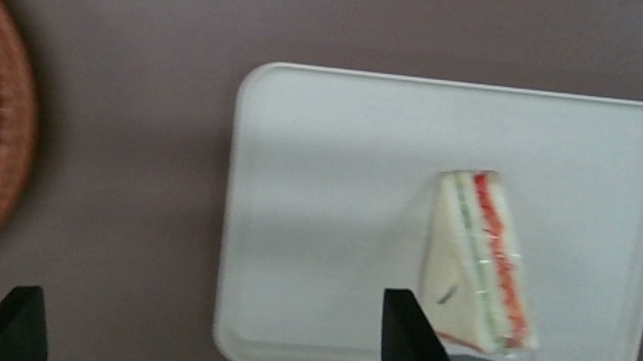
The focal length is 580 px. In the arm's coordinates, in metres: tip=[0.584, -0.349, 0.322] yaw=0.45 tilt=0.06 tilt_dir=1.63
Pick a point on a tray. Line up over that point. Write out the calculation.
Tray: pixel (331, 207)
Spot straight below the gripper: (235, 133)
Gap right in the image ≈ 0.081 m
Gap up in the image ≈ -0.066 m
Image right, in the arm's axes = (cos(yaw), sin(yaw)) = (cos(0.45), sin(0.45)) = (0.900, 0.435)
Image up, in the arm's axes = (-sin(yaw), cos(yaw)) = (-0.435, 0.900)
Move = gap right * image right + gap up * image up = 0.081 * (0.900, 0.435) + (-0.066) * (-0.435, 0.900) = (0.102, -0.024) m
Goal = tip + move = (0.584, -0.349) + (0.102, -0.024) = (0.686, -0.373) m
Distance to move = sqrt(0.102^2 + (-0.024)^2) = 0.105 m
Already lined up (within 0.02 m)? 0.105 >= 0.02, so no
